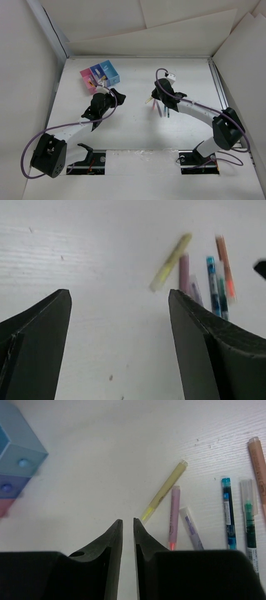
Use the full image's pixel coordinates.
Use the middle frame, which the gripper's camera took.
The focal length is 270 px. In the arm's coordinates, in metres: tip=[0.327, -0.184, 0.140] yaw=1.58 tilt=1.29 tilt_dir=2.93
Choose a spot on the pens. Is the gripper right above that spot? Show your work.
Pens: pixel (210, 278)
Going straight down, the gripper lands at: (37, 320)
Gap right in the picture: about 0.265 m
Gap up in the picture: about 0.084 m
Picture right, in the arm's axes = (cos(yaw), sin(yaw)) = (cos(1.58), sin(1.58)) = (-0.009, 1.000)
Picture up, in the arm's axes = (-sin(yaw), cos(yaw)) = (-1.000, -0.009)
Move = gap right * picture right + gap up * picture up = 0.265 * (-0.009, 1.000) + 0.084 * (-1.000, -0.009) = (-0.086, 0.264) m
Goal = tip + move = (0.327, -0.184) + (-0.086, 0.264) = (0.241, 0.080) m
Distance to move = sqrt((-0.086)^2 + 0.264^2) = 0.278 m
Lined up (within 0.02 m)? 0.278 >= 0.02, so no
